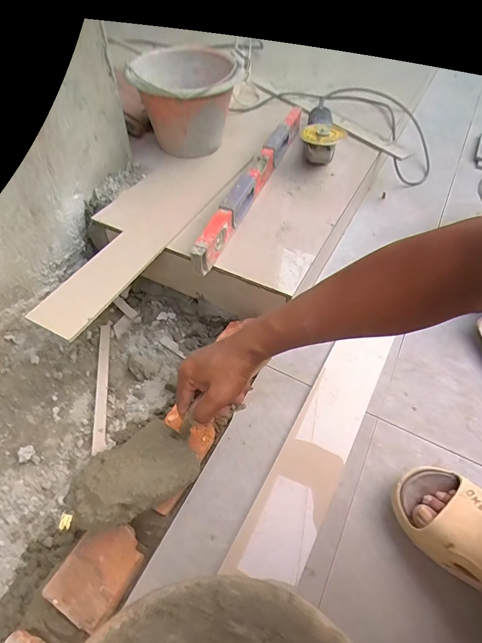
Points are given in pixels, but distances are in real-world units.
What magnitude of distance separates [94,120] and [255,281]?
0.446m

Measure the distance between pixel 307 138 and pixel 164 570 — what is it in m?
0.788

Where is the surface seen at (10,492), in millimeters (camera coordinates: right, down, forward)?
(-347, 257, 552)

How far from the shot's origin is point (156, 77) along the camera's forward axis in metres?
0.837

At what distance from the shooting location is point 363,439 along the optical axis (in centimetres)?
55.6

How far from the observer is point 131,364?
682 millimetres

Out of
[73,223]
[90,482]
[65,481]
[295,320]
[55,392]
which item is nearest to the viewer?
[295,320]

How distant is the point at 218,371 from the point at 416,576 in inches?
14.32

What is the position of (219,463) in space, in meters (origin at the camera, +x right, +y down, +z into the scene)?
(-0.031, 0.201, 0.519)

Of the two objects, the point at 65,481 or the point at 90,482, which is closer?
the point at 90,482

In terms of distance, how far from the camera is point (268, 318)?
1.303 feet

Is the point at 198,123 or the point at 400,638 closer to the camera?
the point at 400,638

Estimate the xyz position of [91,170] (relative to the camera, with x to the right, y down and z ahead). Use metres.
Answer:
(-0.302, -0.304, 0.740)

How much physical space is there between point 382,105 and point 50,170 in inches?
33.46

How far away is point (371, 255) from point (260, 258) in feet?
1.006

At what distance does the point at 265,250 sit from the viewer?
25.99 inches

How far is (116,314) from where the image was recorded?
0.775 metres

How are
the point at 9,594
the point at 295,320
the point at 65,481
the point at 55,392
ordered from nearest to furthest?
1. the point at 295,320
2. the point at 9,594
3. the point at 65,481
4. the point at 55,392

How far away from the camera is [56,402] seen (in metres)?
0.656

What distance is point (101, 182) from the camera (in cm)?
77.6

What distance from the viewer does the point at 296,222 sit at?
0.713m

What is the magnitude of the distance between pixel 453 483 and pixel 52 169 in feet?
2.654

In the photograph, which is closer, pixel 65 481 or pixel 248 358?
pixel 248 358
